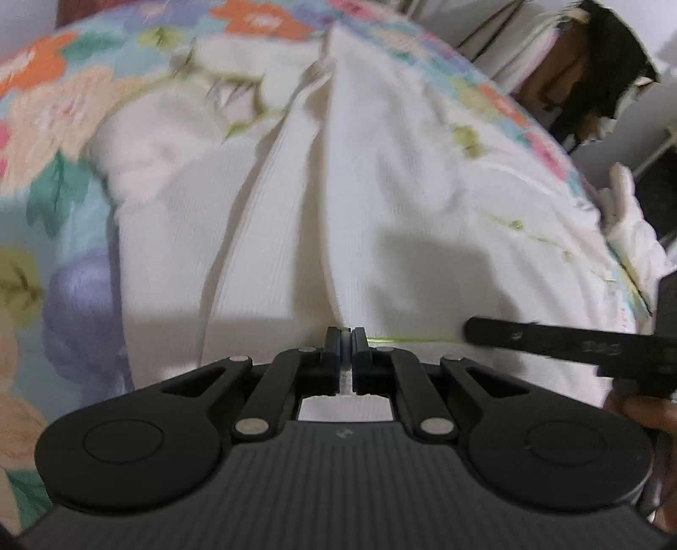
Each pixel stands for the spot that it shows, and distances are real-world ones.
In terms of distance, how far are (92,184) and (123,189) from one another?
3.8 centimetres

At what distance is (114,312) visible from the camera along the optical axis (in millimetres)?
140

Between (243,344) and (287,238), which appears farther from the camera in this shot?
(287,238)

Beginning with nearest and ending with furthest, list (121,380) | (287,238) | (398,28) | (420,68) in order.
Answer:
(121,380) → (287,238) → (420,68) → (398,28)

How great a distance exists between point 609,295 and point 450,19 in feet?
4.595

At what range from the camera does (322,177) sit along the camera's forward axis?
8.58 inches

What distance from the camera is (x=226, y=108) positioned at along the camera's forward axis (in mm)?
218

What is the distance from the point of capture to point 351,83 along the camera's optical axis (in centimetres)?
30.2

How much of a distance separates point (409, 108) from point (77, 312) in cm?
37.6

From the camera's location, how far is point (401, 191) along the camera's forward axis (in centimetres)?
25.2

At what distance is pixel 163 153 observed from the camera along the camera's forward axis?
0.560 feet

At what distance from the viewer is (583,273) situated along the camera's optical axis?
0.357 metres

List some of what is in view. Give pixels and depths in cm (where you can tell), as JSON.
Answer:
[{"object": "floral bedspread", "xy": [50, 140]}, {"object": "white ribbed garment", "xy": [381, 203], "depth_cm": 23.6}]

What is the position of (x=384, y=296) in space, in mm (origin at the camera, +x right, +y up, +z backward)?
(26, -18, -200)

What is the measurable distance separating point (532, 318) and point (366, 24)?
62.3 centimetres

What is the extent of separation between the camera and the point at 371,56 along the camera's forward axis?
369mm

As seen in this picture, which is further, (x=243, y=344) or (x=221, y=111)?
(x=221, y=111)

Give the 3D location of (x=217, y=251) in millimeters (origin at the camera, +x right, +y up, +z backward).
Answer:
(-71, 10, -170)
